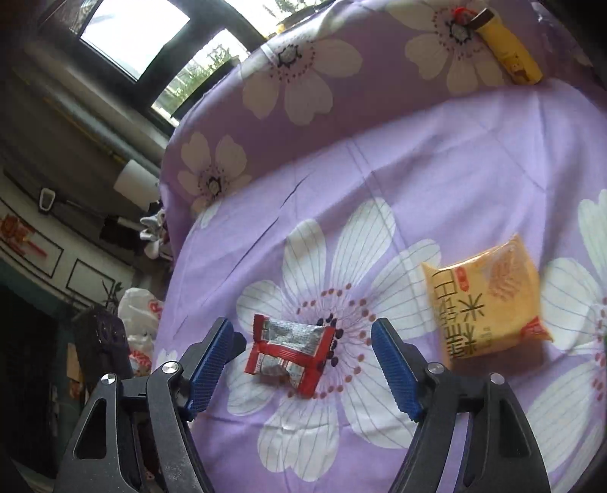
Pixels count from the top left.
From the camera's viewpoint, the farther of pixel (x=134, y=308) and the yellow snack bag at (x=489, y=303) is pixel (x=134, y=308).
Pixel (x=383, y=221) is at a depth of 213 mm.
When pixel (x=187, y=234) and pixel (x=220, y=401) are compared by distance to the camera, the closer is pixel (x=220, y=401).
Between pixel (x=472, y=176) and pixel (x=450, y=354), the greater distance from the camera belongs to pixel (x=472, y=176).
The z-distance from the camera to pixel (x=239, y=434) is 189 mm.
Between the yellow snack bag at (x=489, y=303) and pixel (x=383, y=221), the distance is 130 mm.
